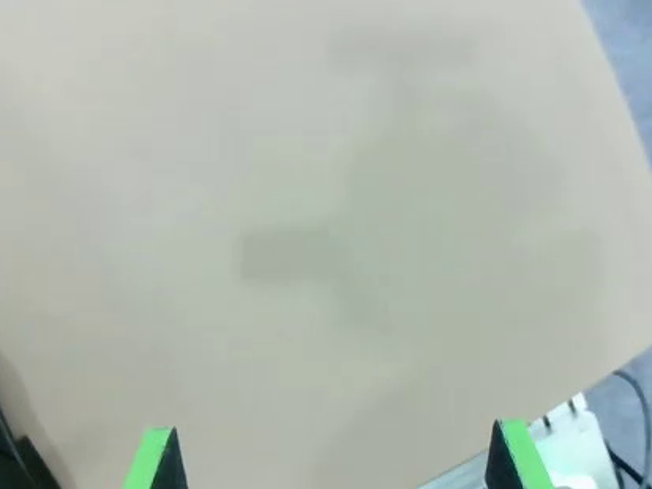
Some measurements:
(1) Judge whether point (33, 183) lies more than 40 centimeters away from the camera.
Solution: no
(2) What distance is point (584, 93) from the camera at, in centimeters?
Solution: Roughly 33.3 centimeters.
(3) Say the depth of point (439, 273). Report lengths in centimeters.
Solution: Point (439, 273) sits about 34.2 centimeters away.
(4) So how far away from us is point (332, 169) in this picture, in centimeters?
Solution: About 32.6 centimeters.
(5) Give the depth of point (264, 466) relative to the camera. Report lengths in centimeters.
Solution: That's 35.1 centimeters.
(6) I want to know how far point (264, 466) is from point (217, 8). Report lengths in centimeters.
Solution: Somewhere around 28.2 centimeters.
